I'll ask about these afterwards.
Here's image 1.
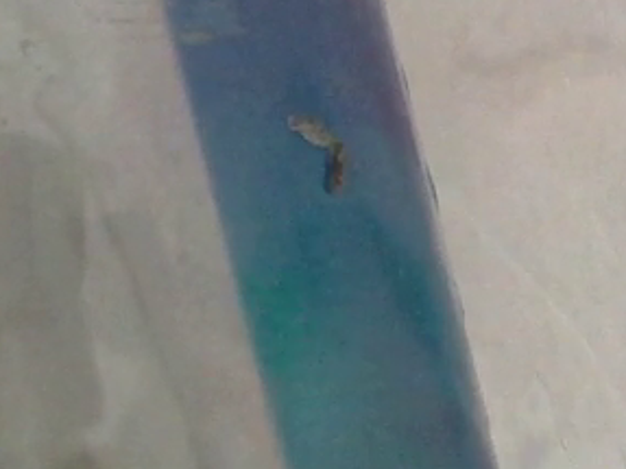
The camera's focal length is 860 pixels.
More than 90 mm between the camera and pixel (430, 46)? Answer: Yes.
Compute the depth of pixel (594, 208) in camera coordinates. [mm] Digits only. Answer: 170
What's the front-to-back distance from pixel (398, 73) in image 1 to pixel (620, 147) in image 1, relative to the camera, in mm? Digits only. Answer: 26
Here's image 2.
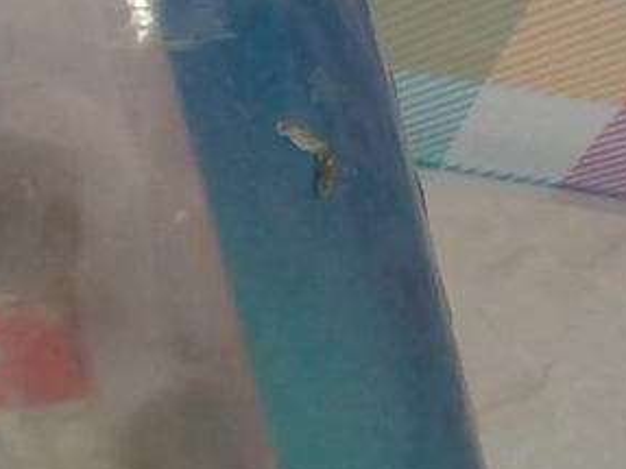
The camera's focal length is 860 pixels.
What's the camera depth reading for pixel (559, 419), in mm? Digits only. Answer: 528
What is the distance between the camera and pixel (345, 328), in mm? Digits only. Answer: 77
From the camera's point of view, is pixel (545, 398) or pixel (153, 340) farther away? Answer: pixel (545, 398)
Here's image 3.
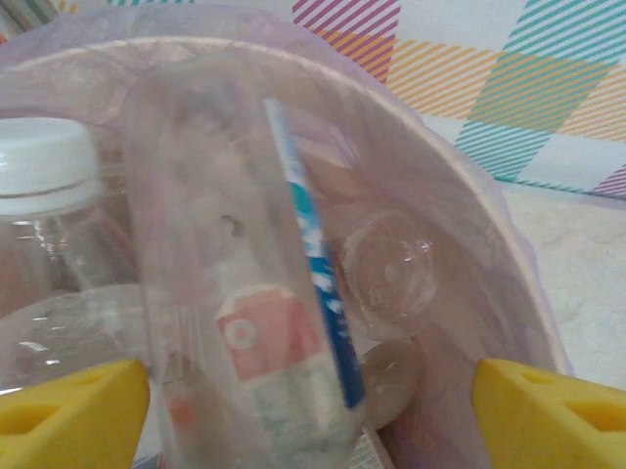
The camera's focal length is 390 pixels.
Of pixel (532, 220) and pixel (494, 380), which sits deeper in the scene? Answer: pixel (532, 220)
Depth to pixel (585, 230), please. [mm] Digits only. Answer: 427
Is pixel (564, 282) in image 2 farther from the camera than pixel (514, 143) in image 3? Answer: Yes.
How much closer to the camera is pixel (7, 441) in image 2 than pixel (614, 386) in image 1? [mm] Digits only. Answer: 96
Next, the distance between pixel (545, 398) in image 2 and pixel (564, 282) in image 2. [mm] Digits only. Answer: 81
